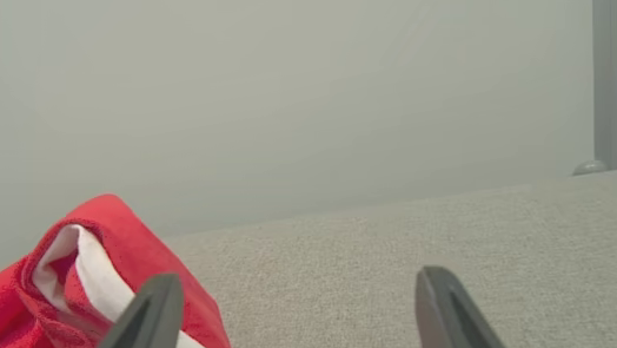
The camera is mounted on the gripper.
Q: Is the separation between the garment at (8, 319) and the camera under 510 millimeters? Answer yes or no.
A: yes
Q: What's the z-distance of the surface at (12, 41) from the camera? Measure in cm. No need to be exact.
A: 74 centimeters
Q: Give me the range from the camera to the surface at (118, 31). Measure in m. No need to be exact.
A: 0.72 meters
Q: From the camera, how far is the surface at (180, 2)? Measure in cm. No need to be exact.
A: 70 centimeters
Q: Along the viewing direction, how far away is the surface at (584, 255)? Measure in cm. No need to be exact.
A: 33 centimeters
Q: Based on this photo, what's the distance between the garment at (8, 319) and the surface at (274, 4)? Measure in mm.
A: 516 millimeters
